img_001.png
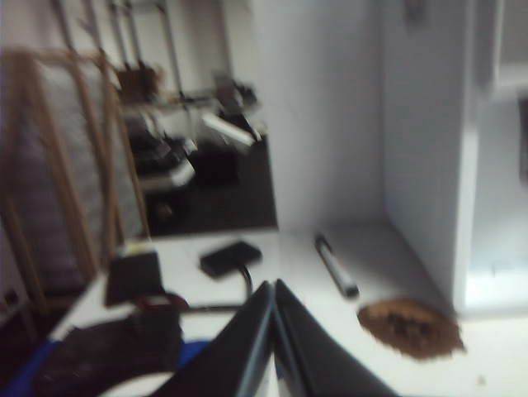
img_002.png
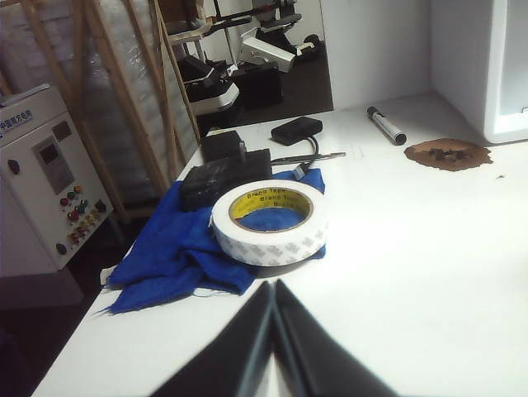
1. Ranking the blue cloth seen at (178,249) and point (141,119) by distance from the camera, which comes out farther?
point (141,119)
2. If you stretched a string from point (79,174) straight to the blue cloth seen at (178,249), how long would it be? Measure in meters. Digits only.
1.798
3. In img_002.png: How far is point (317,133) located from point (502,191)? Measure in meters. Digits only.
0.302
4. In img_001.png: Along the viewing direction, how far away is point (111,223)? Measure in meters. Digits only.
2.237
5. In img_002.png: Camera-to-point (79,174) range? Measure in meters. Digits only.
1.940
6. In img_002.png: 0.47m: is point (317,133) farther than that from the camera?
Yes.
